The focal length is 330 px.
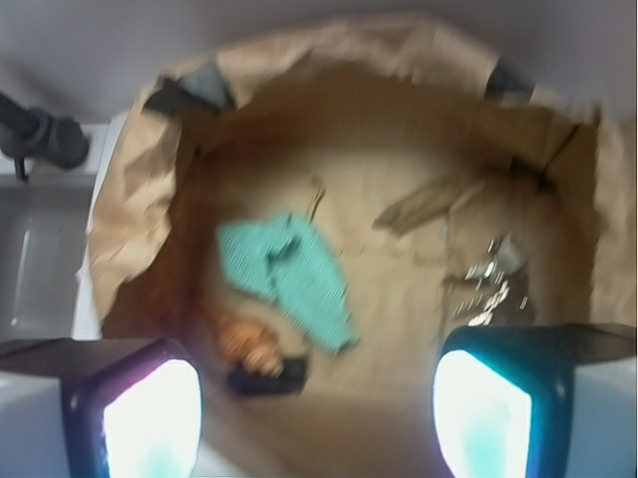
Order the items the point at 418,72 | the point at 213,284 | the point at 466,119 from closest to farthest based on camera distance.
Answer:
the point at 418,72 → the point at 466,119 → the point at 213,284

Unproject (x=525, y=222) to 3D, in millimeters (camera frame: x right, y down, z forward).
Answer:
(161, -15, 229)

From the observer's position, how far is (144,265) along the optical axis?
0.434 ft

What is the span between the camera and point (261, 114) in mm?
227

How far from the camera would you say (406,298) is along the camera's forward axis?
0.238 m

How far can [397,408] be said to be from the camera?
0.225 metres

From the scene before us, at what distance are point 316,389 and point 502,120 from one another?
0.206 meters

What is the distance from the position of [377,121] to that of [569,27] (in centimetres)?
12.7

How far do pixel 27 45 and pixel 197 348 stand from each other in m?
0.254

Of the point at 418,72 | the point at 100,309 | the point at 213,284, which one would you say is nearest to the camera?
the point at 100,309

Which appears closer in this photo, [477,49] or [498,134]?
[477,49]

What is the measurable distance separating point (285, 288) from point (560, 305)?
0.611 feet

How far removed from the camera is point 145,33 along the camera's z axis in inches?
7.97

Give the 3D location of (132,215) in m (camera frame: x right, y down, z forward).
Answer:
(-0.075, -0.012, 0.142)

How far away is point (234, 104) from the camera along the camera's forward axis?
0.162m

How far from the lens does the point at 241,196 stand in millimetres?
254

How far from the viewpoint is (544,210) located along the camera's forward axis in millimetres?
220

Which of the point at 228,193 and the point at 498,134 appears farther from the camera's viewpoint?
the point at 228,193

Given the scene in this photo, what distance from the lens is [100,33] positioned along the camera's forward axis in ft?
0.664

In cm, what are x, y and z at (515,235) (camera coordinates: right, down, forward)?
(15.5, -0.6, 23.2)

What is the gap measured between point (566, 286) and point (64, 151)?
0.401m

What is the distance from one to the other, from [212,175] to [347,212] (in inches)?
4.29
